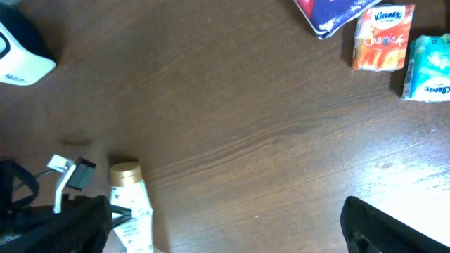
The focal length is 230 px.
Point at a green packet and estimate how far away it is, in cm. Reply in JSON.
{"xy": [427, 80], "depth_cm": 27.8}
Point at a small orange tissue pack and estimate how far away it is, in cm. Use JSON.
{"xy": [382, 34], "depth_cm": 27.7}
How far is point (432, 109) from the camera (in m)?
0.295
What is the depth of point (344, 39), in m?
0.308
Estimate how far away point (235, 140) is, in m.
0.359
